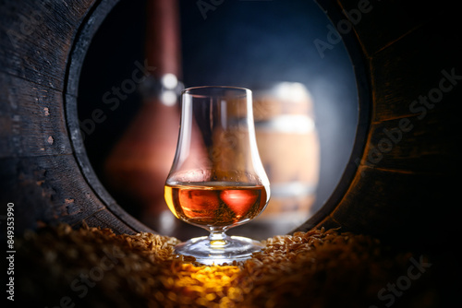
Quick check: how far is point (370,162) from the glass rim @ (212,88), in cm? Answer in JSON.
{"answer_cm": 11.7}
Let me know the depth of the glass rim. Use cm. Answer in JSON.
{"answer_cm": 29.2}
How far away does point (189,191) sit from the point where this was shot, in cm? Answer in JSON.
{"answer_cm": 26.9}
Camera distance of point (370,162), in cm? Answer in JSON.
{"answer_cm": 26.3}
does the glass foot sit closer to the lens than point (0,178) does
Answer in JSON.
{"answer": false}
